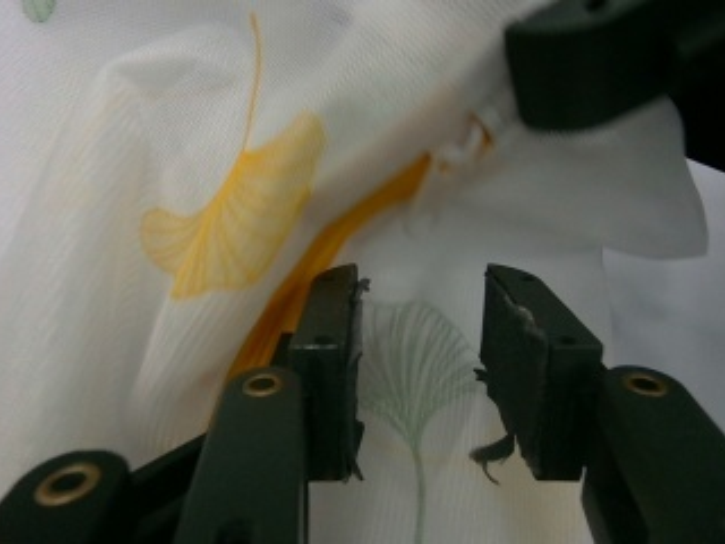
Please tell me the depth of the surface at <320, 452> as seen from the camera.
7.3 centimeters
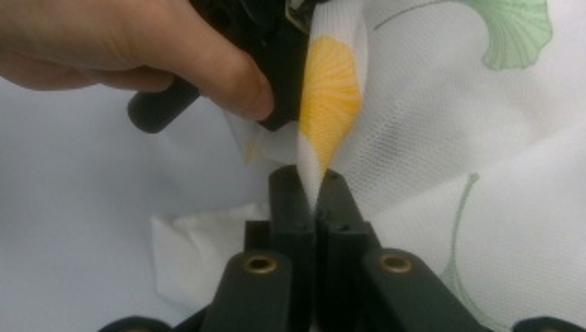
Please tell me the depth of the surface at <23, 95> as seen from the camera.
25.1 centimeters
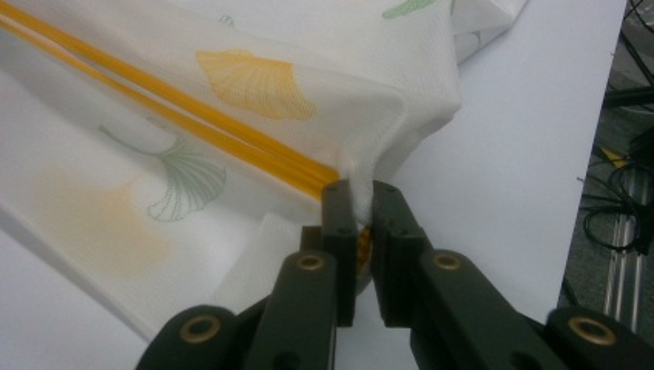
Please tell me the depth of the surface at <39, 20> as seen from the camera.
17.0 centimeters
